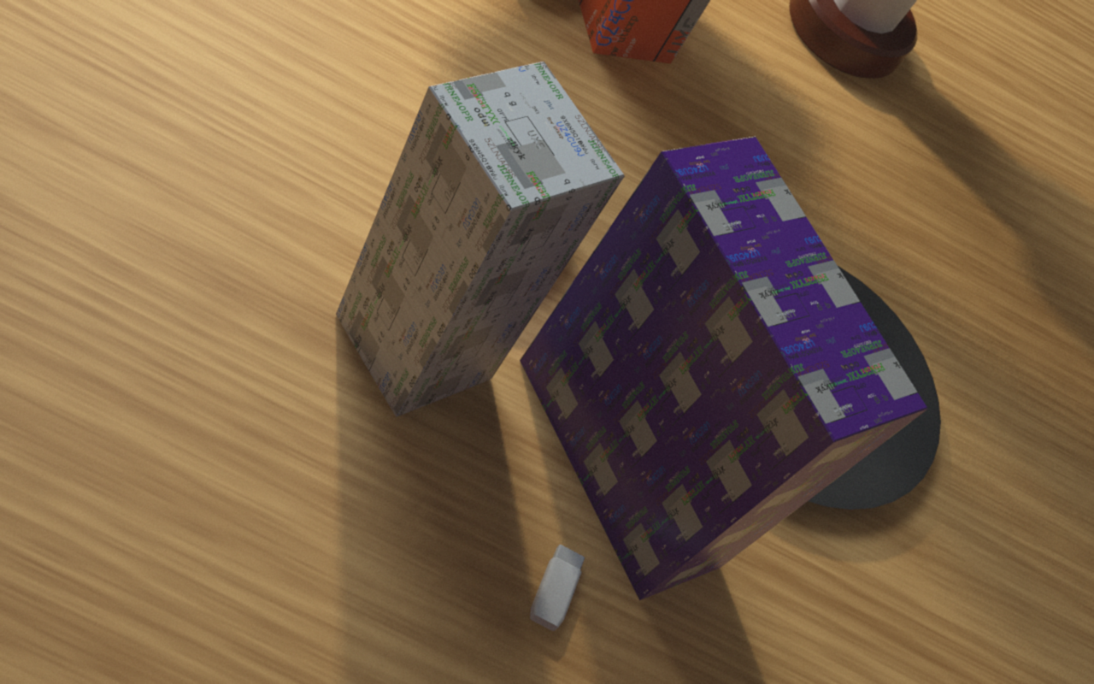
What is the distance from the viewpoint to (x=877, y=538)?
78.0cm

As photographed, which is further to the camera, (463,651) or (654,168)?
(463,651)

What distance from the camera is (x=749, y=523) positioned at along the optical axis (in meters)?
0.623

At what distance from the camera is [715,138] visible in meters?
0.932

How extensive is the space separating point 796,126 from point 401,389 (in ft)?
1.533

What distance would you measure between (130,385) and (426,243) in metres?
0.187

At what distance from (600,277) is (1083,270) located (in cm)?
56.8

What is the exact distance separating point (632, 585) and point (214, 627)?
9.42 inches

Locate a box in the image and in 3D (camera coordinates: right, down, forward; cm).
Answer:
(473,232), at (-3.6, -5.3, 56.6)

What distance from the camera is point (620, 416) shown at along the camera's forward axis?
0.666 meters

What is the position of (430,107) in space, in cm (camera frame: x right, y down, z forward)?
(-5.6, -11.2, 56.2)

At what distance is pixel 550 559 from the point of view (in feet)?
2.224

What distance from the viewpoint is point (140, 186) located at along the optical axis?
2.342 feet

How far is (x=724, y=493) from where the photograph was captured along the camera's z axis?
60.1 cm

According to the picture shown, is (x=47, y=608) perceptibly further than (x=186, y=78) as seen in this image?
No

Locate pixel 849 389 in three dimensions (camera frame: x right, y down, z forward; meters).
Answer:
(0.141, 0.022, 0.546)

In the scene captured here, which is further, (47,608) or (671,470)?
(671,470)

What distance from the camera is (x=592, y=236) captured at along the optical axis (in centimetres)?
82.9
